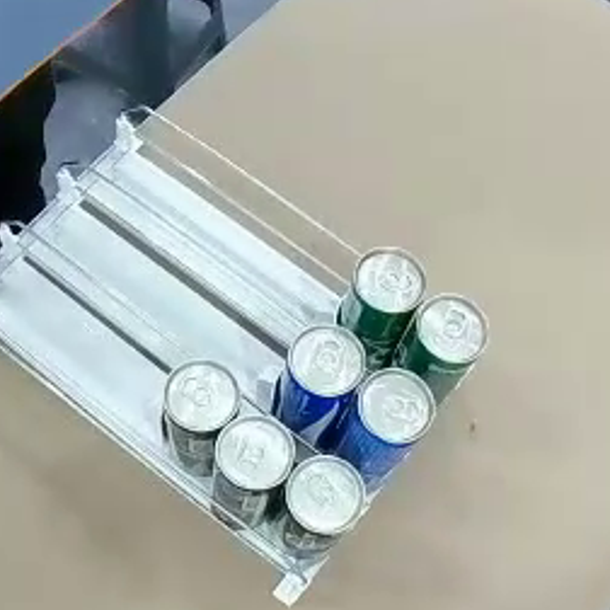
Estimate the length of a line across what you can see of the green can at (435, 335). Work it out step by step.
Actual size ~ 4.9 cm
Edge pixels: (414, 319), (471, 364)
Size in the image = sqrt((471 - 414)**2 + (364 - 319)**2) = 73 px
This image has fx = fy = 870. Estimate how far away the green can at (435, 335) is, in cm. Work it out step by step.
Distance from the camera = focal length * actual size / size in the image = 870 * 4.9 / 73 = 58.4 cm
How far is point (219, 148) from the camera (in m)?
0.779
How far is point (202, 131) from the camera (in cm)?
78.5
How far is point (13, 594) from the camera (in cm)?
64.5
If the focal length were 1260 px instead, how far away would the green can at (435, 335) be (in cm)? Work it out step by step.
Distance from the camera = focal length * actual size / size in the image = 1260 * 4.9 / 73 = 84.6 cm
